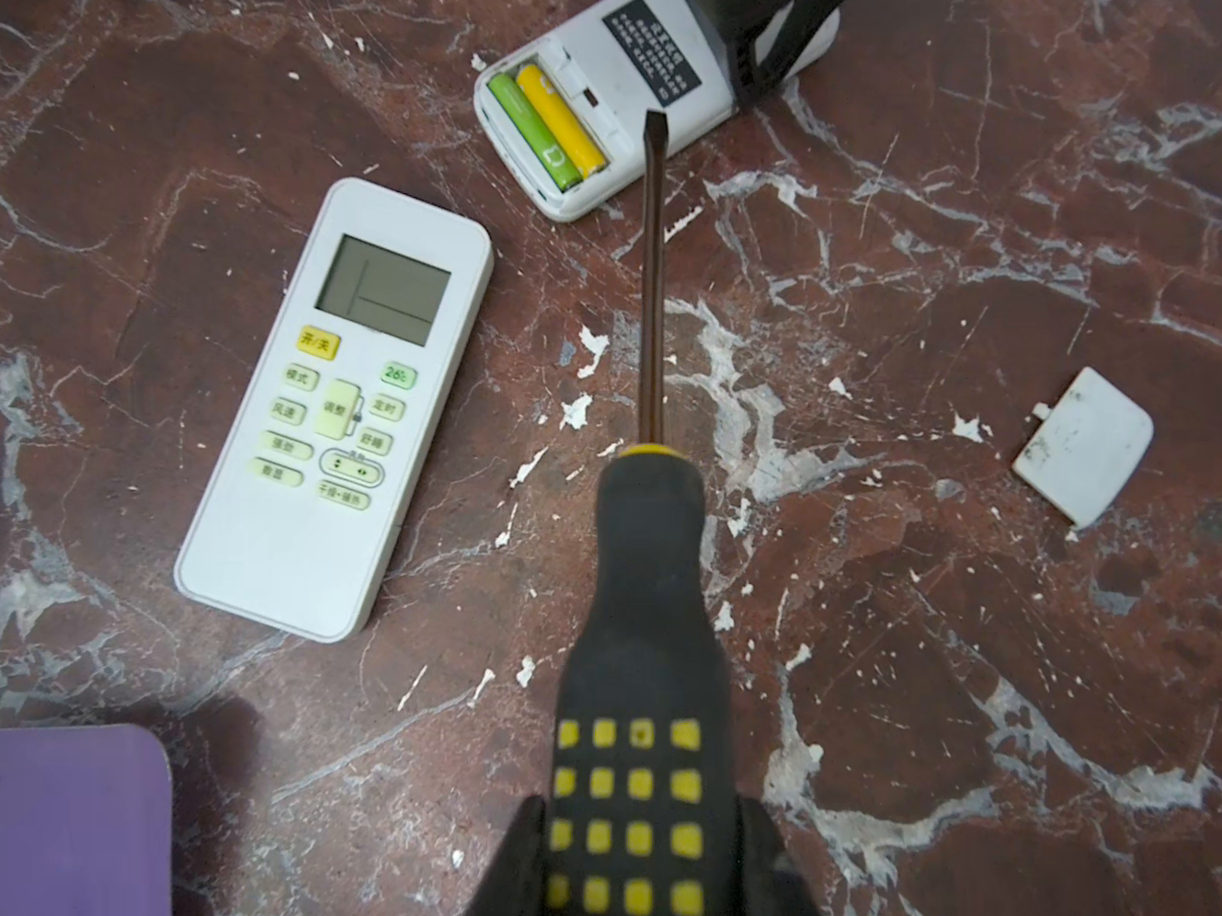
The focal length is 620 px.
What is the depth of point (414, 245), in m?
0.200
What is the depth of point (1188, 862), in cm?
21.3
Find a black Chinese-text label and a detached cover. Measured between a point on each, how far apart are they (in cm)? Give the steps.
Black Chinese-text label: pixel (652, 43), depth ≈ 21.5 cm
Detached cover: pixel (1084, 443), depth ≈ 22.4 cm
Gap in the image plane ≈ 20.2 cm
Depth gap = 22.4 - 21.5 = 0.9 cm
Total distance = √(gap in the image plane² + depth gap²) = √(20.2² + 0.9²) = 20.2 cm
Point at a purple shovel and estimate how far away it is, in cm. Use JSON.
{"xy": [27, 868], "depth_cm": 17.4}
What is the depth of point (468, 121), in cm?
22.4
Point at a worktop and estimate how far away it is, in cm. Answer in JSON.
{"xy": [1015, 726], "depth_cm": 21.4}
